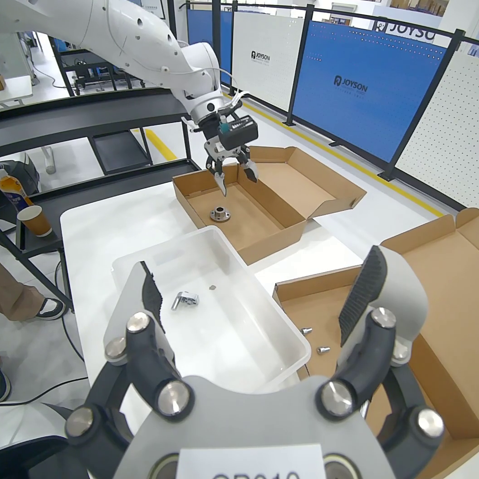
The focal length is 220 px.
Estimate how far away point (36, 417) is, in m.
0.43
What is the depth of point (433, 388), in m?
0.33
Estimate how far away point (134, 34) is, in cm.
29.6
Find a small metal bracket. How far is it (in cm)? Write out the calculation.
Location: (185, 300)
Edge pixels: (173, 301), (197, 296)
Size in pixels = √((197 - 173)² + (301 - 296)²) = 25 px
Actual size ≈ 4.5 cm
Distance from the camera = focal length · actual size / size in pixels = 220 · 4.5 / 25 = 39.6 cm
